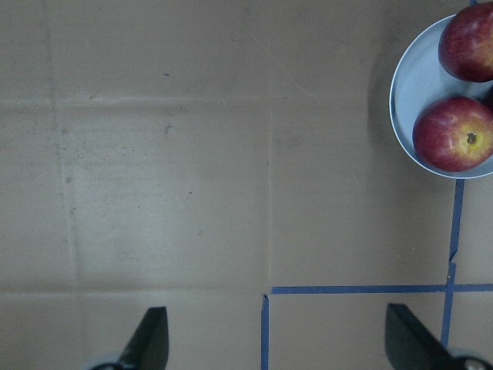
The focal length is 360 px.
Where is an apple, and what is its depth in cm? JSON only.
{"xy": [452, 131], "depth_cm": 35.6}
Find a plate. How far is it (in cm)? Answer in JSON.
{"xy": [421, 82], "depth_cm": 40.9}
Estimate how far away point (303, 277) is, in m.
0.453
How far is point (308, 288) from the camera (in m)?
0.455
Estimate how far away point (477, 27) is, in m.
0.337
